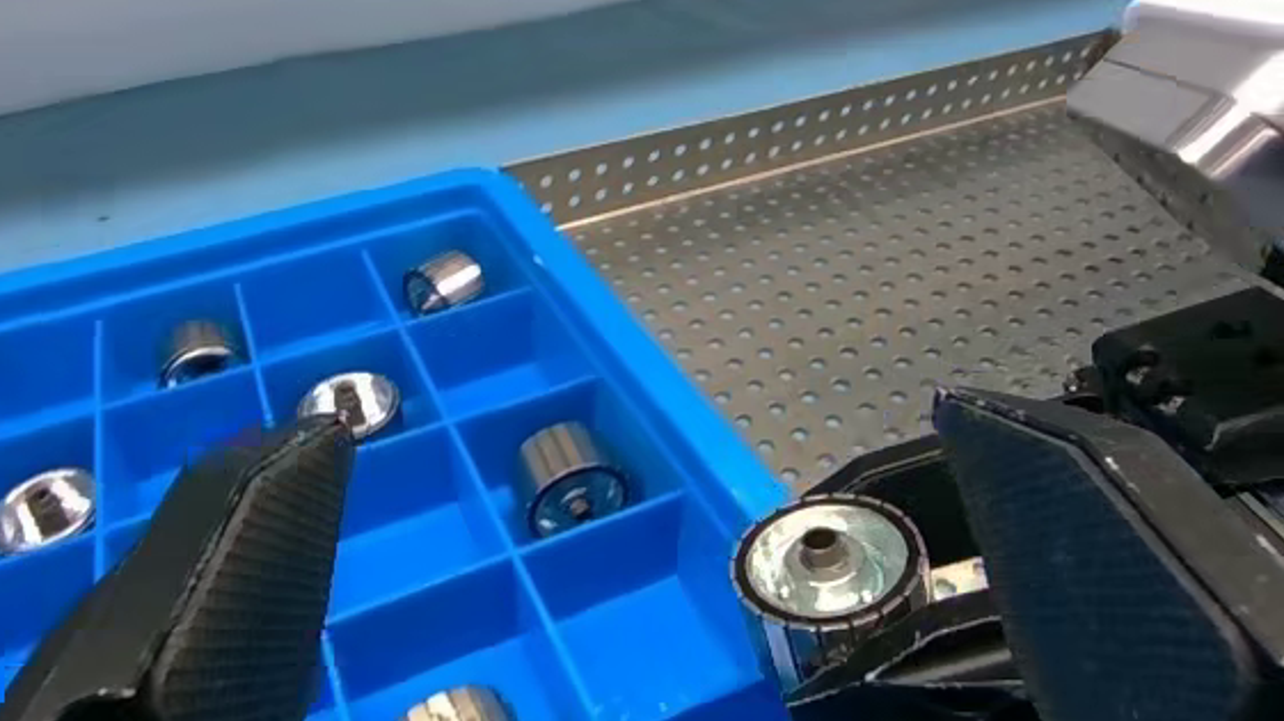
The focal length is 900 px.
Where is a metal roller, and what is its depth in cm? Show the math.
Position in the image: (571, 484)
Opposite edges: (523, 489), (610, 460)
Apparent size = √((610 − 523)² + (489 − 460)²) = 92 px
Actual size ≈ 2.7 cm
Distance from the camera = focal length × actual size / apparent size = 900 × 2.7 / 92 = 26.4 cm
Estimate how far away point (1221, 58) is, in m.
0.121
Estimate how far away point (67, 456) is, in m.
0.285
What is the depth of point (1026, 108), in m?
0.541
